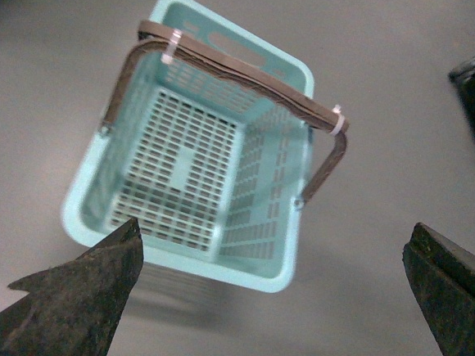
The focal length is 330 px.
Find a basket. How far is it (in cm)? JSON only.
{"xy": [289, 259], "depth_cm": 43.5}
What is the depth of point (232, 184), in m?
0.632
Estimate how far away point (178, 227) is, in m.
0.562
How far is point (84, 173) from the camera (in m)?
0.345
